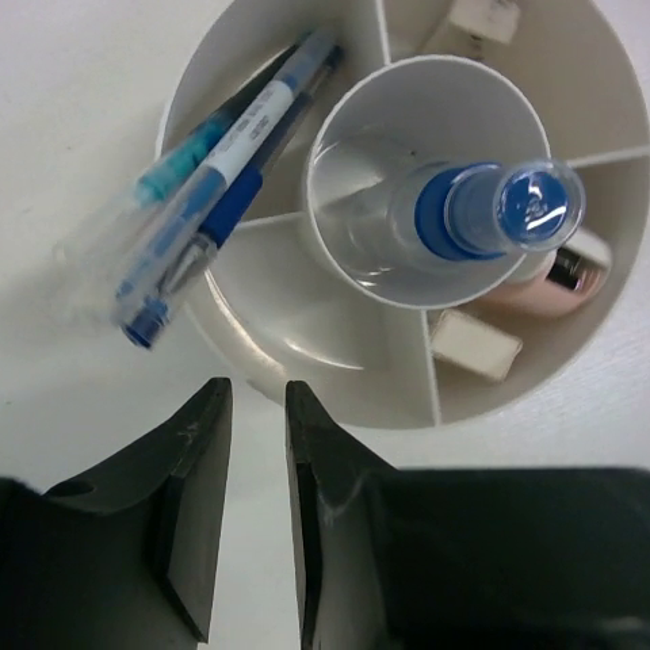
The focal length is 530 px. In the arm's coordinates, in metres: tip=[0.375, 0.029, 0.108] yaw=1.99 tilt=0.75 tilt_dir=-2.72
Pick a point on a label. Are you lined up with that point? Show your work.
Label: at (266, 111)
Where the gripper would land if lowered straight down: (265, 338)
Error right in the picture ≈ 0.003 m
Error up in the picture ≈ 0.080 m
Picture right, in the arm's axes = (cos(yaw), sin(yaw)) = (cos(1.99), sin(1.99)) = (-0.407, 0.913)
Picture up, in the arm's axes = (-sin(yaw), cos(yaw)) = (-0.913, -0.407)
Move = error right × picture right + error up × picture up = 0.003 × (-0.407, 0.913) + 0.080 × (-0.913, -0.407) = (-0.074, -0.030) m
Target = tip + move = (0.375, 0.029) + (-0.074, -0.030) = (0.301, -0.001) m
Distance to move = √((-0.074)² + (-0.030)²) = 0.080 m
Lined up (within 0.02 m)? 0.080 ≥ 0.02, so no
